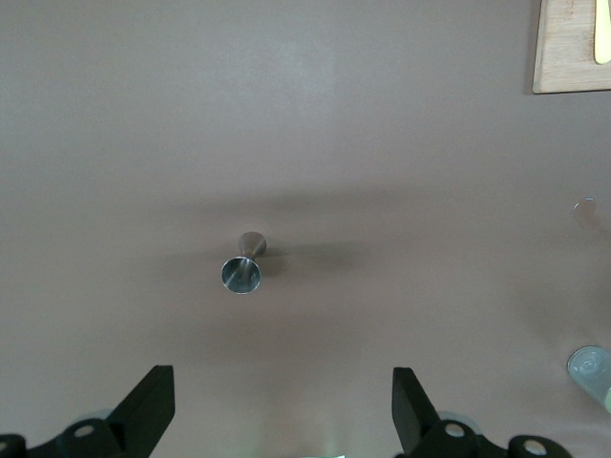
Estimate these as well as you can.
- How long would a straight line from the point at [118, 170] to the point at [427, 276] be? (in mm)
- 475 millimetres
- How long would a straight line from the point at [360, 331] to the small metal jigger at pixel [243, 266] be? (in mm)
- 247 millimetres
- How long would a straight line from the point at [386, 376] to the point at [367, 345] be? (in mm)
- 70 millimetres
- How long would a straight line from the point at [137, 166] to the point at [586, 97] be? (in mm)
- 623 millimetres
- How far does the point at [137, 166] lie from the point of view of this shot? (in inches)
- 20 inches
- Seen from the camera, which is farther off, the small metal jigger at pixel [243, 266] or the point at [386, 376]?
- The point at [386, 376]
